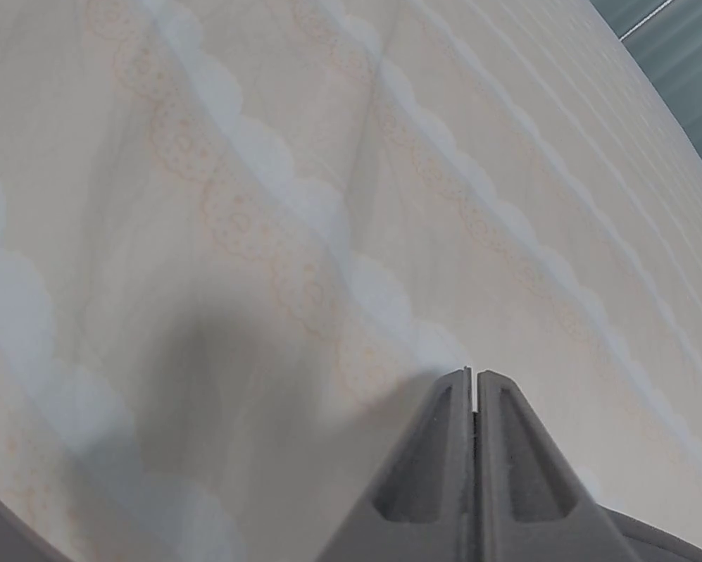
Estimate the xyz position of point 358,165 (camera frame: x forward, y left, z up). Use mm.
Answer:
(125, -1, 39)

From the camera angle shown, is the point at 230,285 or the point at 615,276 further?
the point at 615,276

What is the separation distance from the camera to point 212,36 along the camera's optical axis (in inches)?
4.51

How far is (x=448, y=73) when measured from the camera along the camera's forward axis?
0.172 m

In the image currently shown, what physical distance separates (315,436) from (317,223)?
2.29 inches

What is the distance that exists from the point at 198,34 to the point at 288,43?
1.39 inches

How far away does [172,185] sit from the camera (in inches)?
3.81

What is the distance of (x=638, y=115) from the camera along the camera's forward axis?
380mm

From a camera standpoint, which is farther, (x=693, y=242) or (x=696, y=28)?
(x=696, y=28)

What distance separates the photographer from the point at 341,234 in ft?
0.375

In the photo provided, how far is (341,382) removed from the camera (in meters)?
0.100

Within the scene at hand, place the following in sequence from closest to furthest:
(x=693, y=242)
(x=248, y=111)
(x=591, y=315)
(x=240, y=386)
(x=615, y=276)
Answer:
(x=240, y=386) → (x=248, y=111) → (x=591, y=315) → (x=615, y=276) → (x=693, y=242)

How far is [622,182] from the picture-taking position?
0.782 feet

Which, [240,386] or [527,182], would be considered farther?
[527,182]

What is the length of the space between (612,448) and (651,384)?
6.1 cm

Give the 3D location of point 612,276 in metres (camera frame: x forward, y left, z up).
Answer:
(0.178, -0.149, -0.004)

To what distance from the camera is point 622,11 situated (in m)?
0.757

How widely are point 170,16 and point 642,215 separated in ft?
1.099

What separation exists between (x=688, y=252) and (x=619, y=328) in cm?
22.8

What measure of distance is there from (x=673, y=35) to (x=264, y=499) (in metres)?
1.447

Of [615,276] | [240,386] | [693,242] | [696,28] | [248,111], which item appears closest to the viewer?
[240,386]

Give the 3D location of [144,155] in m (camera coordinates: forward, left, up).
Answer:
(0.095, 0.058, 0.030)

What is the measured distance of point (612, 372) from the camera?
0.489 ft
